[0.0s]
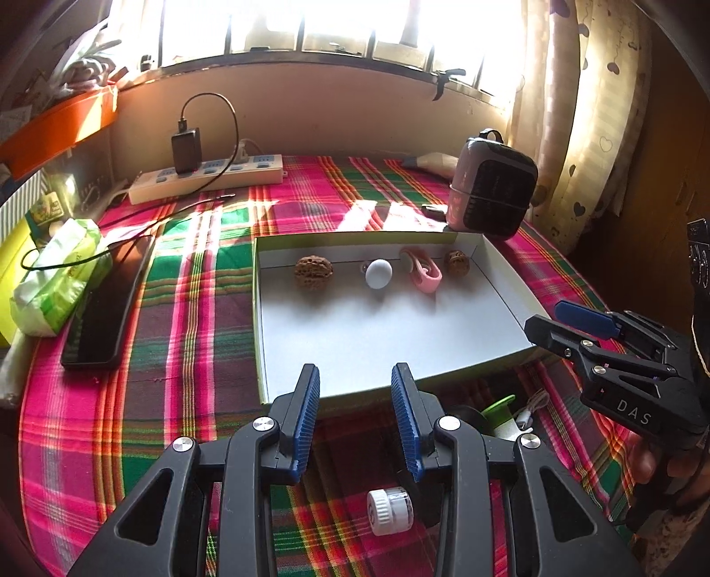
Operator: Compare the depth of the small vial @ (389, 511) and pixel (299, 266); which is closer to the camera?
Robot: small vial @ (389, 511)
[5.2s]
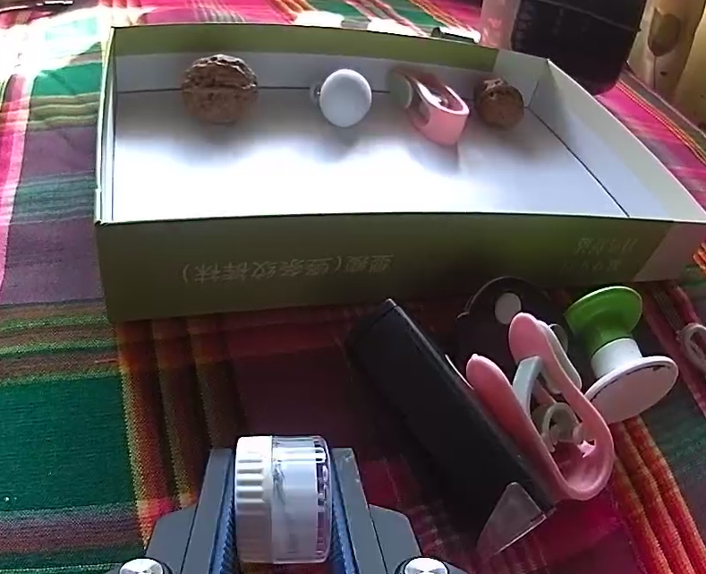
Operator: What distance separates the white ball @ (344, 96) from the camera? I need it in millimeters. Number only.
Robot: 232
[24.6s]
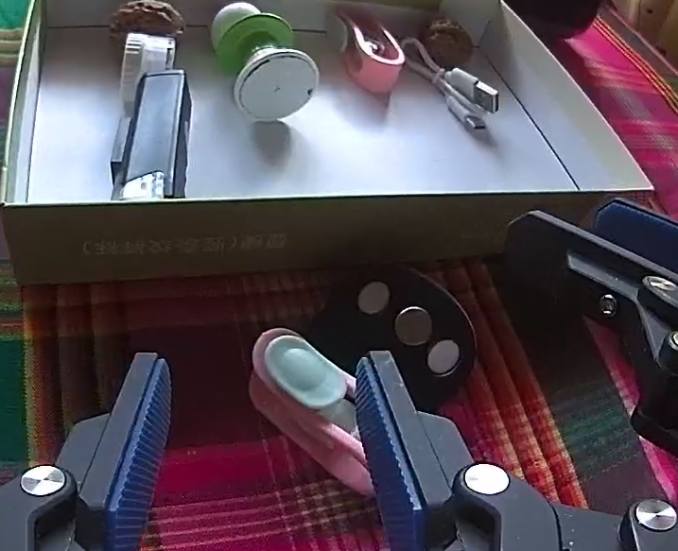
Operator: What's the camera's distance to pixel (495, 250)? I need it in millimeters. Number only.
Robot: 215
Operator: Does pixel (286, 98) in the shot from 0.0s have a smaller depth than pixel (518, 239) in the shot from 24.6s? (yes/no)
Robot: no
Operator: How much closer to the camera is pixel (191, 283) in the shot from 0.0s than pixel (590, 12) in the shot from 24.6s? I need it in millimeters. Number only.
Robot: 122
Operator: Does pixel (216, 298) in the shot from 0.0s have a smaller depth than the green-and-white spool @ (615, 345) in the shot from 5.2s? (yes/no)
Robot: no
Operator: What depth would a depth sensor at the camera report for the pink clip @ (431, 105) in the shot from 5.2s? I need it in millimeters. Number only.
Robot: 246
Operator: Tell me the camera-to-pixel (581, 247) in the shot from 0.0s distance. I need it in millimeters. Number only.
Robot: 759
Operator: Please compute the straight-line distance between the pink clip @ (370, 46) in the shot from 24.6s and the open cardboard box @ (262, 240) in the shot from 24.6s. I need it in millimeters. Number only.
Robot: 132
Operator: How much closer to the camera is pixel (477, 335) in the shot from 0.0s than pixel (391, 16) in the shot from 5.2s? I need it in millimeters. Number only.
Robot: 179
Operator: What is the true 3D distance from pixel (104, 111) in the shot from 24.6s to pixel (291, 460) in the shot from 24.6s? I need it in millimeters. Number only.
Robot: 146
